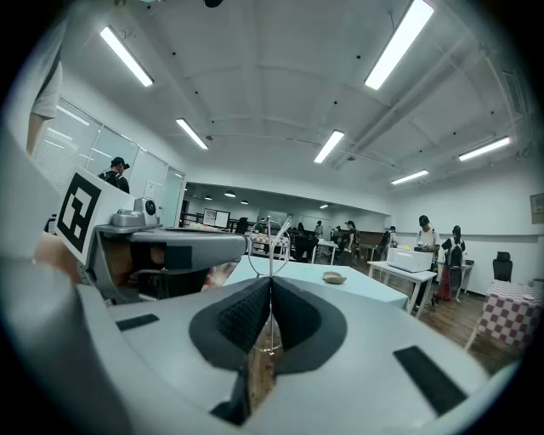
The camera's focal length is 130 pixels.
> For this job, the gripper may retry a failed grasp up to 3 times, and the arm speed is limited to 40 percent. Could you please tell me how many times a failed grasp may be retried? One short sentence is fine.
A failed grasp may be retried up to 3 times.
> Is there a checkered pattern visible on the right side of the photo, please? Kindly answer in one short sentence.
Yes, there is a red and white checkered pattern on the right side.
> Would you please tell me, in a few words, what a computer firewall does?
Filters network traffic for security
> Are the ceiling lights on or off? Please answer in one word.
On
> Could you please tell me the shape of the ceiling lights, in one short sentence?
The ceiling lights are long, thin rectangles.
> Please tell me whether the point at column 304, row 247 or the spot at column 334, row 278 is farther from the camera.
point at column 304, row 247
